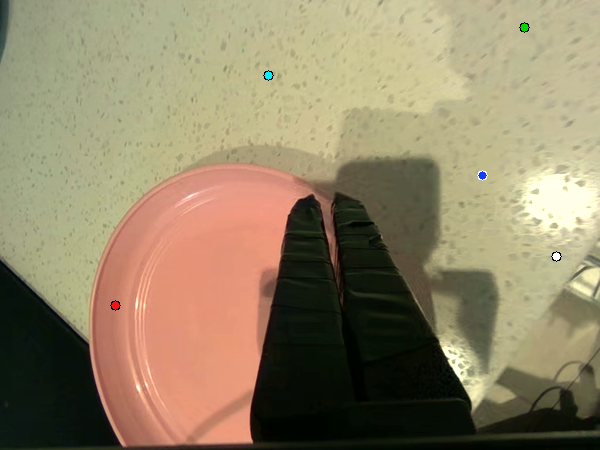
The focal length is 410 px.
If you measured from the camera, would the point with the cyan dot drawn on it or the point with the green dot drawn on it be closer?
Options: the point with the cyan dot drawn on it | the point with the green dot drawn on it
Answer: the point with the green dot drawn on it
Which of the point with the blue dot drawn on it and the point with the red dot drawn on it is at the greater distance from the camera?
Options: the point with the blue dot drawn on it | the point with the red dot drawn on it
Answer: the point with the red dot drawn on it
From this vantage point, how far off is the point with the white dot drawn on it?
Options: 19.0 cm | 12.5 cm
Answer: 19.0 cm
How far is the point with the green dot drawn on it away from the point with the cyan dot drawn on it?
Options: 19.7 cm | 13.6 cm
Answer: 13.6 cm
